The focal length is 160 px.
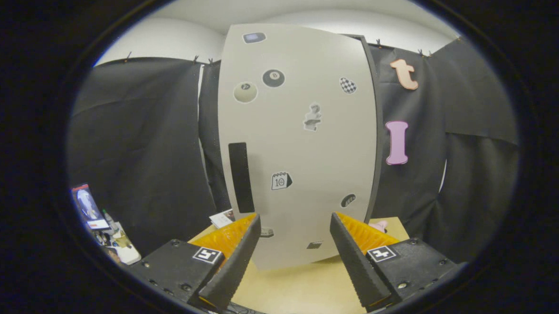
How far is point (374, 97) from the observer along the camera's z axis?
1.097 ft

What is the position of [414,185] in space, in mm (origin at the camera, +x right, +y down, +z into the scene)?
(990, 235, 804)

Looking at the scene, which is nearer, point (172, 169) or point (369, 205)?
point (369, 205)

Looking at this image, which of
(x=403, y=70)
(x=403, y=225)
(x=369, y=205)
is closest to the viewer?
(x=369, y=205)

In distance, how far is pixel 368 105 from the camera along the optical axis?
33.4cm

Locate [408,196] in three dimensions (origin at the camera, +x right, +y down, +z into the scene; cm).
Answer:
(96.1, 33.6, 83.8)

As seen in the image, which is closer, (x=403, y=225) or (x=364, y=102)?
(x=364, y=102)

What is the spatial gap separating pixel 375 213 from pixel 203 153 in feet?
4.837

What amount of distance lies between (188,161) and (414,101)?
1.721 meters

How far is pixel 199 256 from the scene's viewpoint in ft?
0.219

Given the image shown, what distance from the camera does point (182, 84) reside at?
0.959 m

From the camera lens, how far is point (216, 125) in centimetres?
110.6

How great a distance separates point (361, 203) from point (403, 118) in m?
0.836

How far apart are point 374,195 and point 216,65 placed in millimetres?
1547

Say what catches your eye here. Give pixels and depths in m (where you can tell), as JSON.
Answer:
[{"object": "light wooden table", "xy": [300, 287]}, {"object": "tall pale shoe cabinet", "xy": [297, 140], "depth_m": 0.310}]

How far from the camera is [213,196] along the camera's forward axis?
1214mm

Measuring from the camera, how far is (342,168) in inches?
13.67

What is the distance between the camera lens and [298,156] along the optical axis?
0.316 meters
